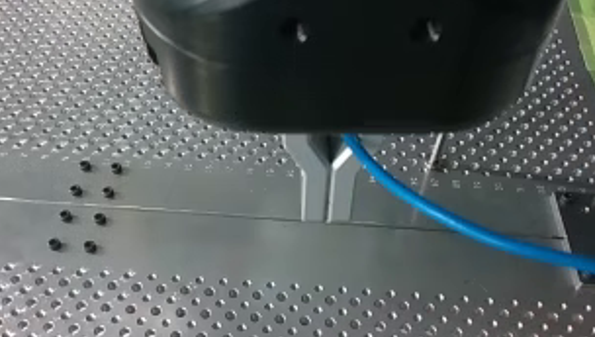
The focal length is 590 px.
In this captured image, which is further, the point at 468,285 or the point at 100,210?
the point at 100,210

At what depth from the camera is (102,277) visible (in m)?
0.494

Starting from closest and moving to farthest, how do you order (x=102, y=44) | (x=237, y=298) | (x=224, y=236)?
(x=237, y=298) < (x=224, y=236) < (x=102, y=44)

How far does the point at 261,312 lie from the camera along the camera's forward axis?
477 mm

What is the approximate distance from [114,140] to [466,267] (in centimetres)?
35.8

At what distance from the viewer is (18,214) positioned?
52.9cm

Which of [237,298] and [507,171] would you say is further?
[507,171]

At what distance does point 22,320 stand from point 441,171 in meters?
0.394

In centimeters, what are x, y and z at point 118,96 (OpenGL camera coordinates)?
(-19.3, 7.7, -63.8)

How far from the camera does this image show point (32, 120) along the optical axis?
0.609 meters

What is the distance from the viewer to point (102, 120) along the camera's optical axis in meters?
0.613

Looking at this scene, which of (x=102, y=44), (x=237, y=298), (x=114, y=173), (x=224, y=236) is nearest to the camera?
(x=237, y=298)

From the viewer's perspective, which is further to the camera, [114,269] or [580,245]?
[580,245]

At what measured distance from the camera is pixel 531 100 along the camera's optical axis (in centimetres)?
65.8

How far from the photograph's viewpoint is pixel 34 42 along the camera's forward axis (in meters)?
0.693

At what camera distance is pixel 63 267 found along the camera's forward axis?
0.496 meters

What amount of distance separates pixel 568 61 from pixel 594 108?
0.079 metres

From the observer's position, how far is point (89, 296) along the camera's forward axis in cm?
47.9

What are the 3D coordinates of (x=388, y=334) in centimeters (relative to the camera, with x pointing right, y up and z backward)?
(7.2, -13.0, -46.9)

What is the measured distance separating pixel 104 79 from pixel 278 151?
219 mm

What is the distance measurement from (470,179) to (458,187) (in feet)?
0.054

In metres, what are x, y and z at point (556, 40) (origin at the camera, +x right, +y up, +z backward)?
(0.313, 0.155, -0.731)

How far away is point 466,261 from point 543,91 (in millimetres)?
257
